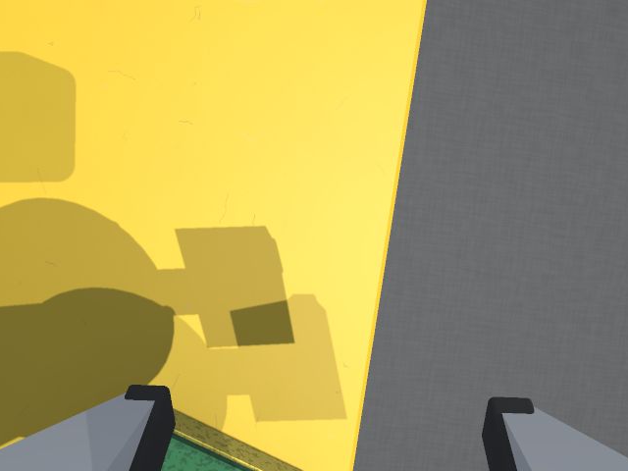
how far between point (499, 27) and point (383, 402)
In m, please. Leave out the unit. 0.739
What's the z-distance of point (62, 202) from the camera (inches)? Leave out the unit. 8.3
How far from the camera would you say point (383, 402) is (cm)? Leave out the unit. 117.8
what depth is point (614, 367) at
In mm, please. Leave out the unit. 1231
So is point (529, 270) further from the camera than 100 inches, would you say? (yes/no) No
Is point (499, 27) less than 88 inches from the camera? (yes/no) Yes
